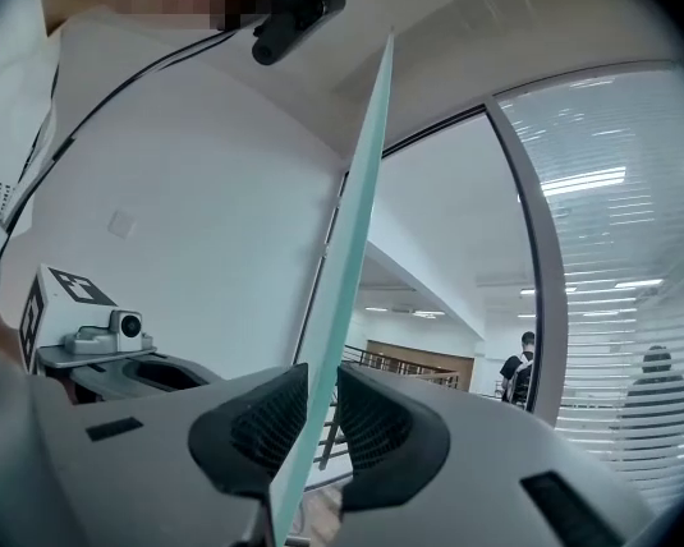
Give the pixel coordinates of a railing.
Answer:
[362,361]

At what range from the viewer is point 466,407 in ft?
0.187

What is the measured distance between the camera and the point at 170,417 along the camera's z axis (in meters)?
0.041

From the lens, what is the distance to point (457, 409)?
0.185 ft

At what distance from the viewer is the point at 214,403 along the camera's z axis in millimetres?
54
